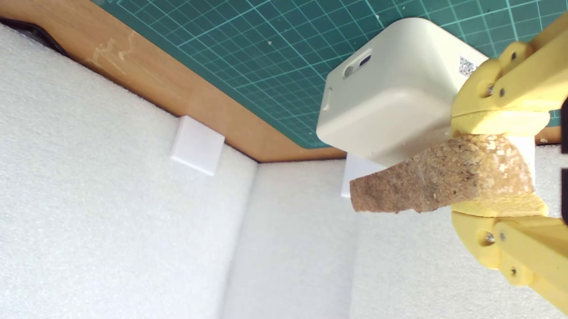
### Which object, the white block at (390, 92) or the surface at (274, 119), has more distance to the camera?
surface at (274, 119)

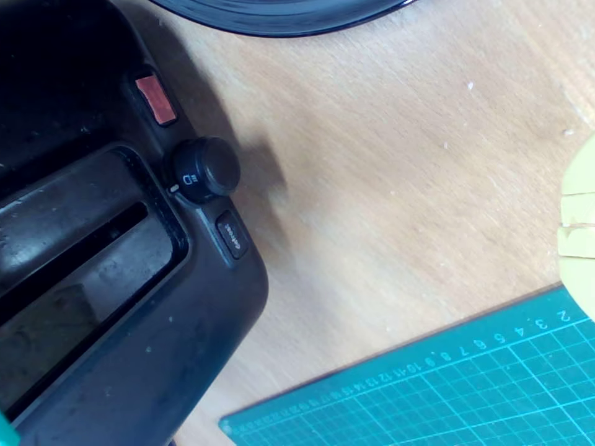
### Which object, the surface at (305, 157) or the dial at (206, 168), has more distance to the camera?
surface at (305, 157)

